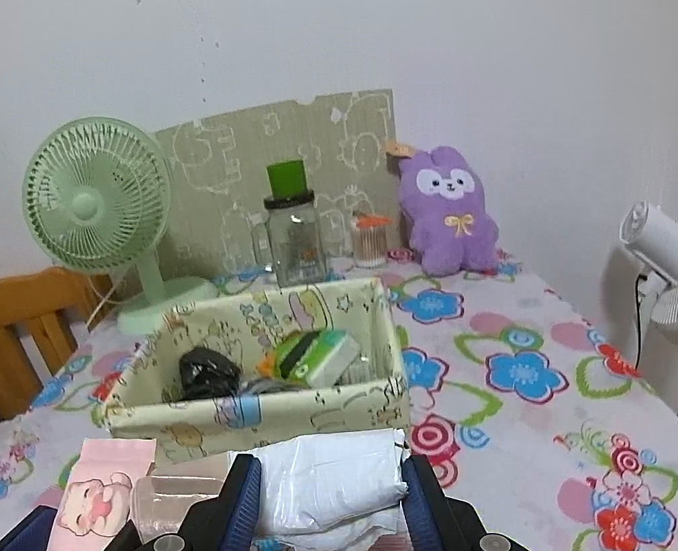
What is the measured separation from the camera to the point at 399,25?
23.86 inches

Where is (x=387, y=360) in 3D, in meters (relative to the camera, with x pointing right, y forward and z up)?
(0.030, 0.253, -0.052)

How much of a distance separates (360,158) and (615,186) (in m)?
0.534

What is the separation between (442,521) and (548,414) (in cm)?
28.2

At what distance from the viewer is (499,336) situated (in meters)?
0.428

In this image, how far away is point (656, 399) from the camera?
291 mm

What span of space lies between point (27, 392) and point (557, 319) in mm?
1085

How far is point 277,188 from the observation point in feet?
1.864

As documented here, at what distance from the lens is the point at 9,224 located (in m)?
0.654

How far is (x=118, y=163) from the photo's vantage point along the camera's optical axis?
0.445 meters

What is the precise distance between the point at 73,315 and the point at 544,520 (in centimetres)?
86.8

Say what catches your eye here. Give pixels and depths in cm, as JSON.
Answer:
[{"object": "basket", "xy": [267, 423], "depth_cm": 22.4}, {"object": "green pack", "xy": [317, 355], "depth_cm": 29.7}, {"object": "white soft packet", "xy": [334, 490], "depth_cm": 10.3}, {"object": "flowered tablecloth", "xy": [536, 439], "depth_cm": 27.9}]

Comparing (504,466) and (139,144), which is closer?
(504,466)

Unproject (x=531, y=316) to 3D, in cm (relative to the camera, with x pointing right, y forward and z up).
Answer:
(23.2, 46.1, -4.1)

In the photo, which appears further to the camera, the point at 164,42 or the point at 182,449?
the point at 164,42

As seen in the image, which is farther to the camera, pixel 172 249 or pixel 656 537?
pixel 172 249

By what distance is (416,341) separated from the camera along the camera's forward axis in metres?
0.439

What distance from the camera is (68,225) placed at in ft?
1.486
